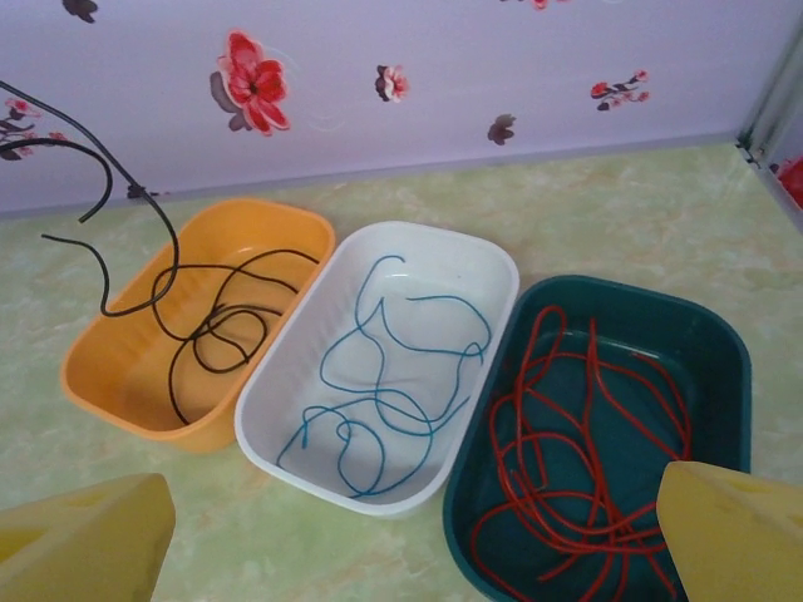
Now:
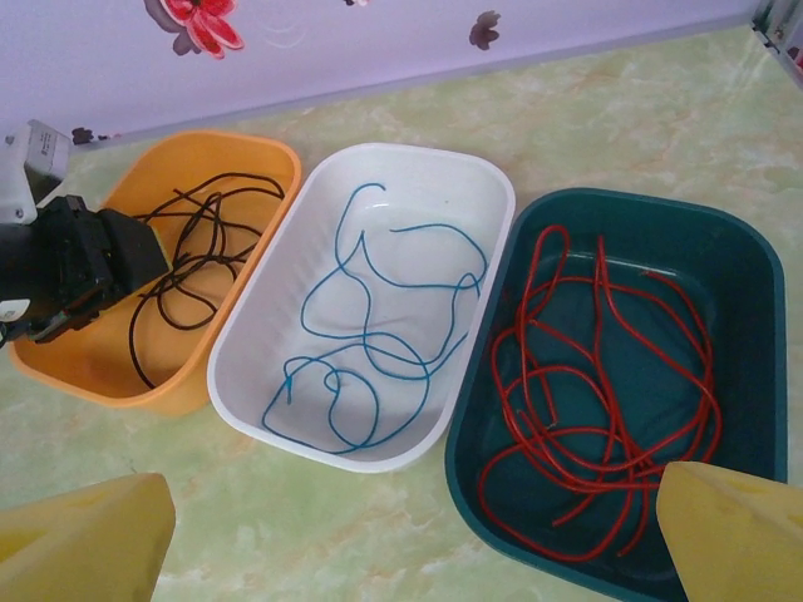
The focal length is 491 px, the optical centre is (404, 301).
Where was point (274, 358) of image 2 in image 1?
[293, 405]
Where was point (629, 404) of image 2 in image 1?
[613, 473]
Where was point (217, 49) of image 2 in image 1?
[266, 128]
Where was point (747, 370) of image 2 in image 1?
[719, 449]
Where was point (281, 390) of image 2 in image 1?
[296, 436]
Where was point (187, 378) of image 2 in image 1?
[217, 416]
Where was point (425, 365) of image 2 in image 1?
[430, 423]
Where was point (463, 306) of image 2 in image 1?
[467, 372]
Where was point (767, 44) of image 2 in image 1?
[749, 160]
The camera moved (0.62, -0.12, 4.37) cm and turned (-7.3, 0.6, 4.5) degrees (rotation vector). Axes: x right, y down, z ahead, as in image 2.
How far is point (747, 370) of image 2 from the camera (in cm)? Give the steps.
Match in image 1: (719, 449)
Lens distortion: small
With the camera's turn undone = (719, 449) rotated by (7.3, -0.6, -4.5) degrees = (712, 358)
Shift in x = 712 - 747 = -35 px
Pixels from centre = 712 - 404 = 308 px
Depth = (focal length × move right - pixels from centre × move ahead) / shift = (491 × 0.62 - 308 × 4.37) / (-35) = (304.42 - 1345.96) / (-35) = -1041.54 / (-35) = 29.8 cm
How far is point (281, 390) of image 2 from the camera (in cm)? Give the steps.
Match in image 1: (296, 436)
Lens distortion: small
With the camera's turn undone = (296, 436) rotated by (7.3, -0.6, -4.5) degrees = (302, 379)
Shift in x = 302 - 281 = 21 px
Pixels from centre = 302 - 404 = -102 px
Depth = (focal length × move right - pixels from centre × move ahead) / shift = (491 × 0.62 - (-102) × 4.37) / 21 = (304.42 - (-445.74)) / 21 = 750.16 / 21 = 35.7 cm
